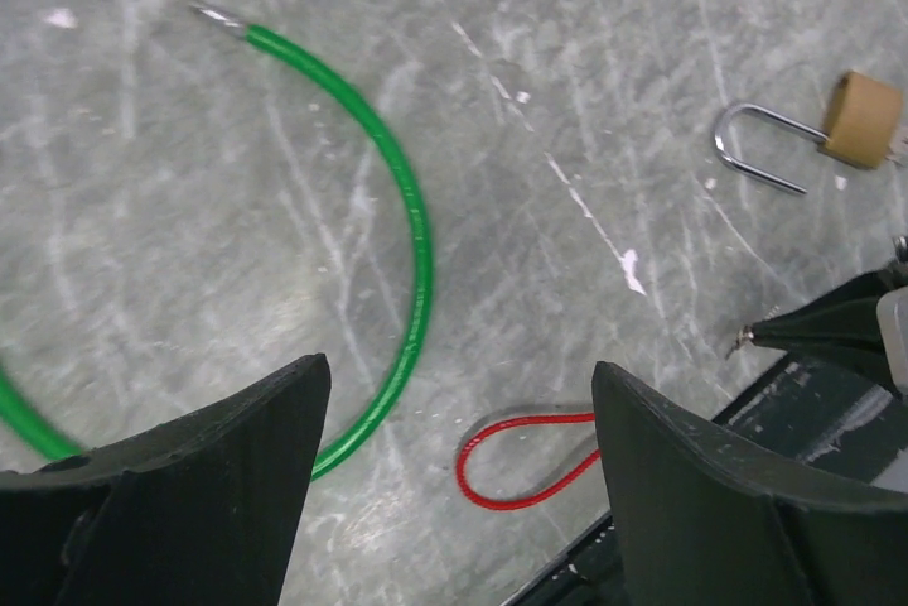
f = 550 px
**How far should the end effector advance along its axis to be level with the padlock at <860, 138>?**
Around 9.9 in.

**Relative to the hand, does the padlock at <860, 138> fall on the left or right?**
Right.

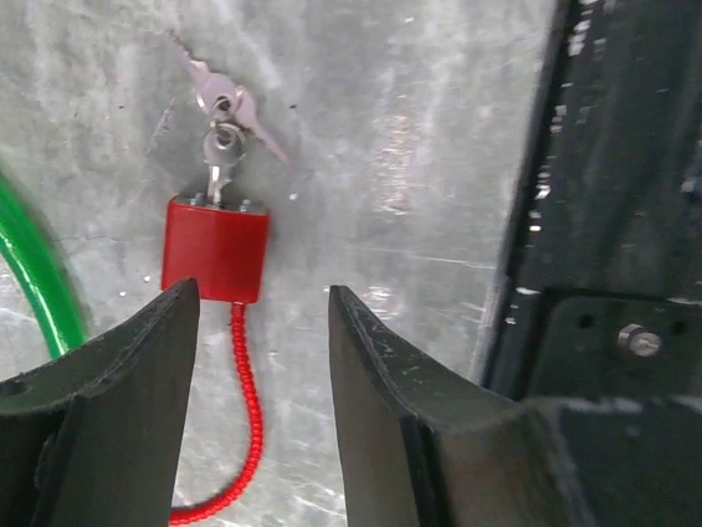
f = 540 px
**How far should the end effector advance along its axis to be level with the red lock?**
Around 1.0 in.

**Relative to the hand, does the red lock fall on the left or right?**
Left.

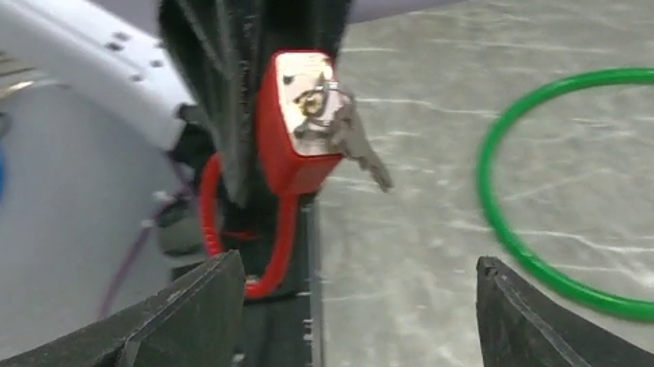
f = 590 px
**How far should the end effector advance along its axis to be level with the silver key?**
Around 1.2 in.

